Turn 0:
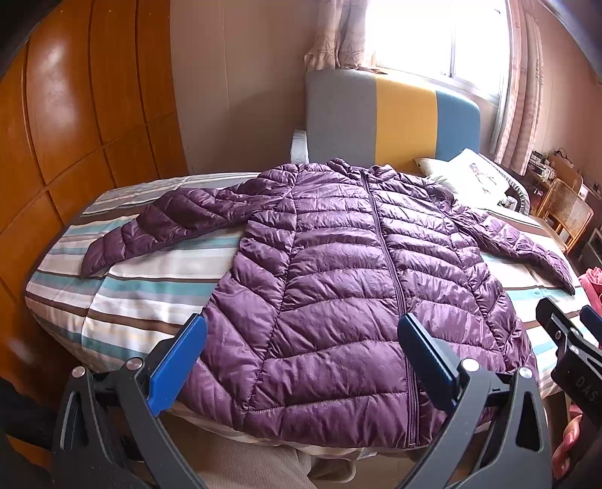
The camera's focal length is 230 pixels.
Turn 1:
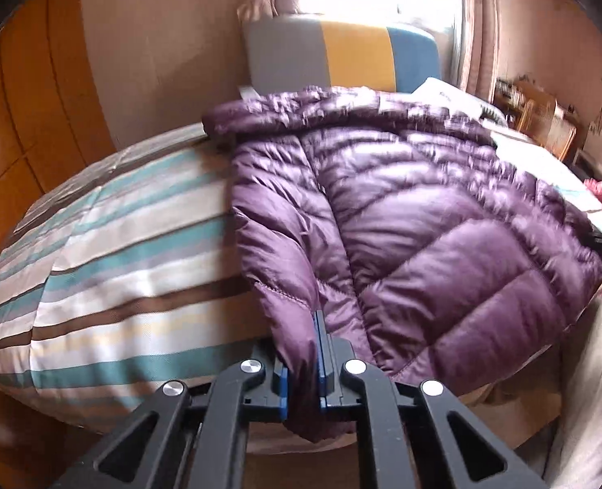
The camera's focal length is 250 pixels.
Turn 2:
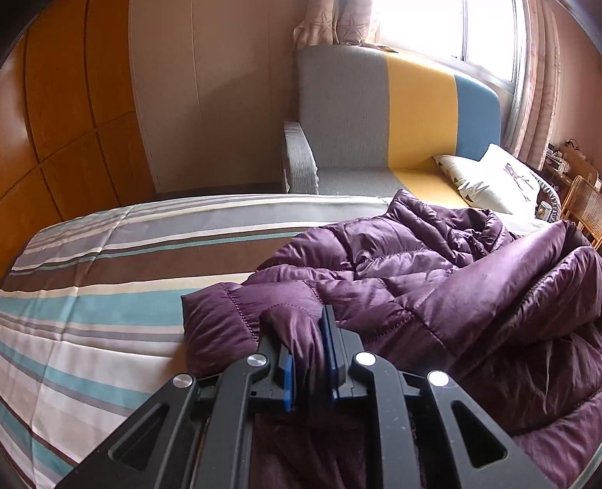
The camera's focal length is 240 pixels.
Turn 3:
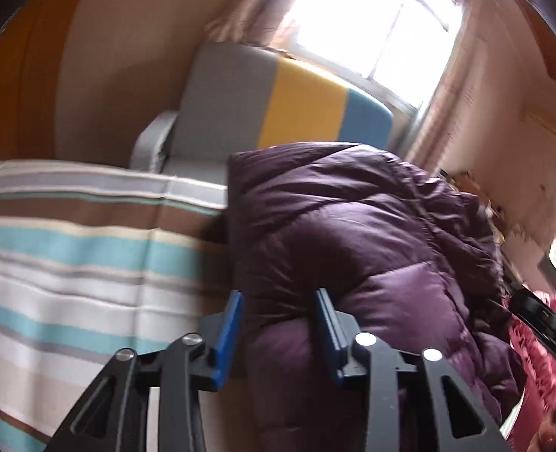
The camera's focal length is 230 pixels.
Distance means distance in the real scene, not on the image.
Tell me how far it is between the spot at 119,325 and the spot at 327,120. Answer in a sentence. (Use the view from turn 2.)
It comes to 35.0 inches.

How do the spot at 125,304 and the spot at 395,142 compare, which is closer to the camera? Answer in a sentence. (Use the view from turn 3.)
The spot at 125,304 sits closer.

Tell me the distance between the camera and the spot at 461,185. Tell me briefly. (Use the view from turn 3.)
63.2 inches.

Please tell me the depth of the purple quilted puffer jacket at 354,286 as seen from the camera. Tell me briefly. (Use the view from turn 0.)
9.3 inches from the camera.

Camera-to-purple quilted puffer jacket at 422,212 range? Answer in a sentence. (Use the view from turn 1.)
The camera is 7.6 inches from the purple quilted puffer jacket at 422,212.

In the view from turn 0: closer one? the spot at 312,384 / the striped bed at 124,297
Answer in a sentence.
It looks like the spot at 312,384 is nearer.

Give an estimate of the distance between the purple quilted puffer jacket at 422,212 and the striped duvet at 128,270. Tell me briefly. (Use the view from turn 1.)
About 10.7 inches, straight-line.

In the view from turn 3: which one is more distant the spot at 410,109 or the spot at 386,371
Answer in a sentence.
The spot at 410,109, it's more distant.

